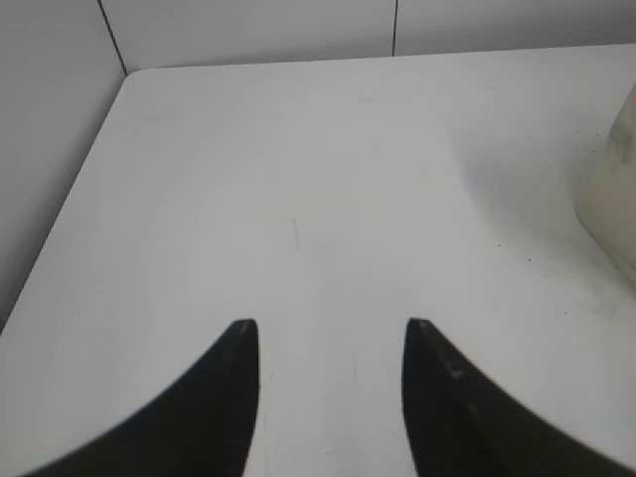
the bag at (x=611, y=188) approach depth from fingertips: 27.3 centimeters.
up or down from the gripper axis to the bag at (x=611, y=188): Down.
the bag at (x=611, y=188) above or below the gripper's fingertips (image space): Above.
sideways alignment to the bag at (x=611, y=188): Right 22.6 centimeters.
